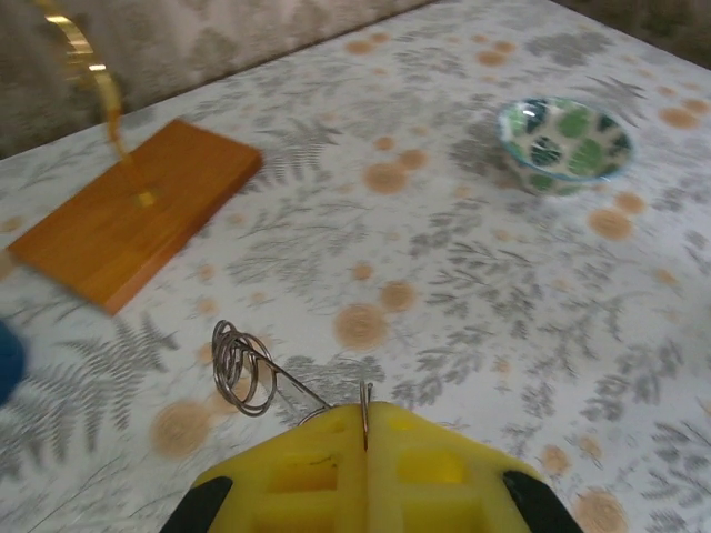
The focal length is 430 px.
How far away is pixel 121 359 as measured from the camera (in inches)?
12.83

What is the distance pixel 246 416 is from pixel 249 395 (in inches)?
0.58

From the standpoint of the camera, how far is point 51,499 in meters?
0.270

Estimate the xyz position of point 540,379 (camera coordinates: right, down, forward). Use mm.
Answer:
(133, 83, 317)

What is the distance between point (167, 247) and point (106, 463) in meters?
0.172

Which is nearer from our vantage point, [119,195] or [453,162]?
[119,195]

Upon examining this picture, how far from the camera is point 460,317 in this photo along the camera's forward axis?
0.348 m

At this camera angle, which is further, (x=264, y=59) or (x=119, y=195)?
(x=264, y=59)

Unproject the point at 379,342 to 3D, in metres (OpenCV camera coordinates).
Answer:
(0.015, 0.058, 0.334)

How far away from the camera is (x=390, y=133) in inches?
19.20

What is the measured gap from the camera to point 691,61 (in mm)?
625

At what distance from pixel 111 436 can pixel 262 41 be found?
50.1 centimetres

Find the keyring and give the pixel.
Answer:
(244,366)

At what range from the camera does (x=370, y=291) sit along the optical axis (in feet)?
1.190

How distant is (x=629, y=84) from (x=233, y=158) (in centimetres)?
50.1

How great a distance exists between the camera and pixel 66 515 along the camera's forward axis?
26.5 centimetres

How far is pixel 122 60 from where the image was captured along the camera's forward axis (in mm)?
484

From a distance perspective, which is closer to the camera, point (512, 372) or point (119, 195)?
point (512, 372)
